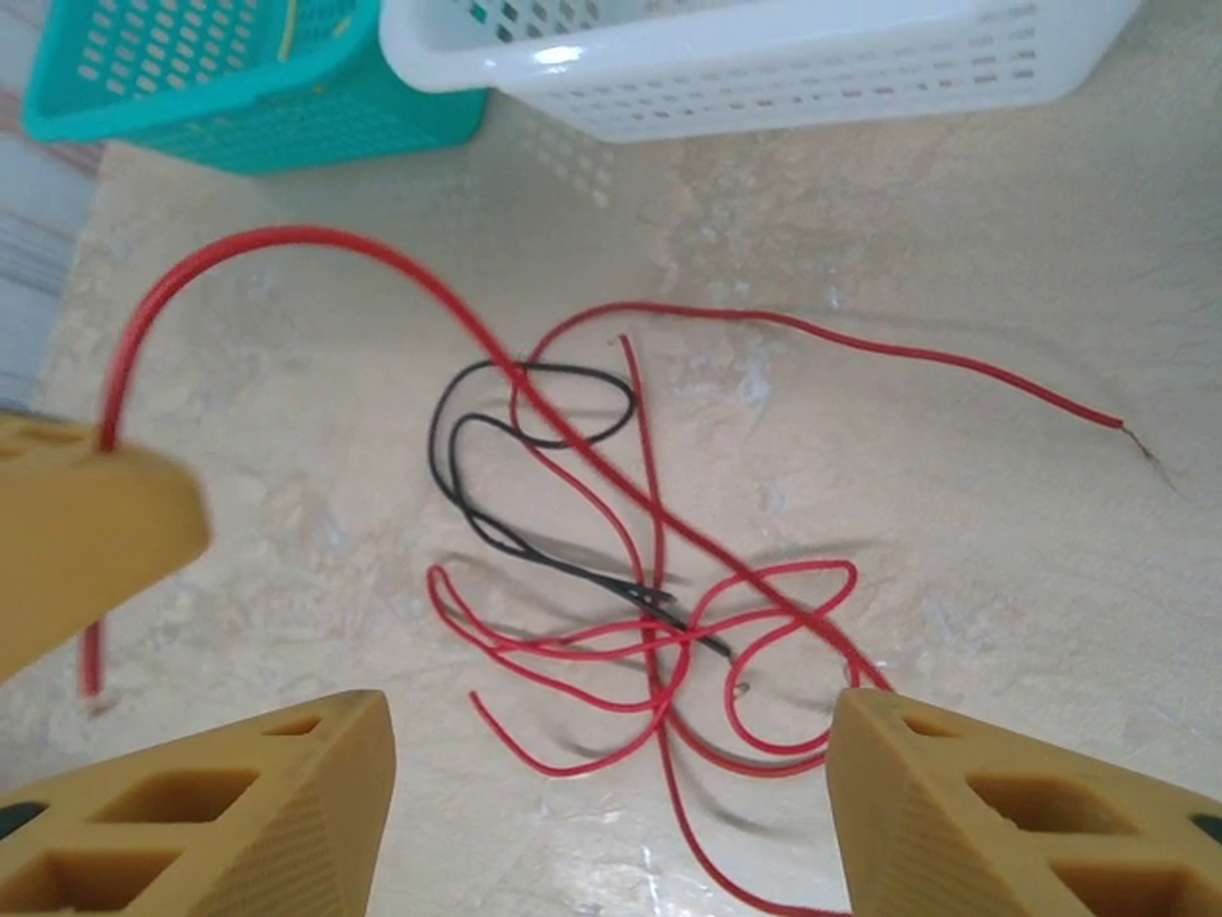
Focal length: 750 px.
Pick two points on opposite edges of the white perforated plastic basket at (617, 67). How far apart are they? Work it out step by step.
Actual size ~ 22.9 cm
Edges: (396, 70), (1091, 70)
Size in pixels = 1091 - 396 = 695 px
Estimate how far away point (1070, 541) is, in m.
0.233
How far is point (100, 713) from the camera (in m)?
0.433
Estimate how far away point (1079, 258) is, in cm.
24.8
